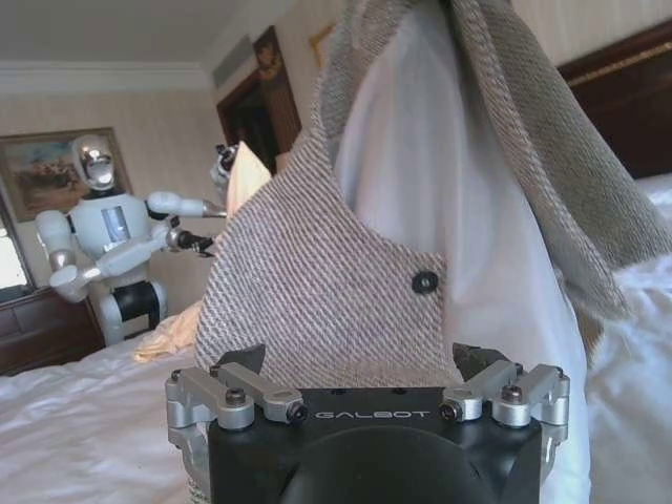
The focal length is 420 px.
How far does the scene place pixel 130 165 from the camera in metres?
3.44

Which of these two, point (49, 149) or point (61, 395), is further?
point (49, 149)

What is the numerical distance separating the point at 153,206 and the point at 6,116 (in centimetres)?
210.6

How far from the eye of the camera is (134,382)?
38.47 inches

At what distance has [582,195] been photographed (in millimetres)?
349

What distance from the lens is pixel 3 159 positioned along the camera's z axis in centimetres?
290.2

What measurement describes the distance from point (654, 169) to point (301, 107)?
7.288 ft

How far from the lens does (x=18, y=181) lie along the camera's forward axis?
2.94 metres

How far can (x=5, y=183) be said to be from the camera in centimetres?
289.2

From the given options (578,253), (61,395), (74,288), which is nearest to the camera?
(578,253)

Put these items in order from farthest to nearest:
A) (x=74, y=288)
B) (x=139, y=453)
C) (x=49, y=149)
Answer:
(x=49, y=149)
(x=74, y=288)
(x=139, y=453)

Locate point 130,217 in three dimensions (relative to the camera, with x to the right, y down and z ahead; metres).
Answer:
(-0.867, -0.167, 1.719)

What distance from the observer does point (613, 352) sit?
22.05 inches

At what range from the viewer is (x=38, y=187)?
301.0 cm

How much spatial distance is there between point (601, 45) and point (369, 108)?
178.2 cm

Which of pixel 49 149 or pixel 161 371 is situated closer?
pixel 161 371

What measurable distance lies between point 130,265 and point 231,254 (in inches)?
60.92

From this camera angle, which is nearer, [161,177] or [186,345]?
[186,345]

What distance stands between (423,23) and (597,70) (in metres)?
1.68

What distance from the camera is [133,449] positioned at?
621 mm

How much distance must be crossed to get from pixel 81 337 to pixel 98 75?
6.937 feet

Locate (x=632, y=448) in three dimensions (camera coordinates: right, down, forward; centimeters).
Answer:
(28.1, 18.2, 39.3)

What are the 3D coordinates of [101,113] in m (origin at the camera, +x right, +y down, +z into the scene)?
(-1.921, -1.168, 3.327)
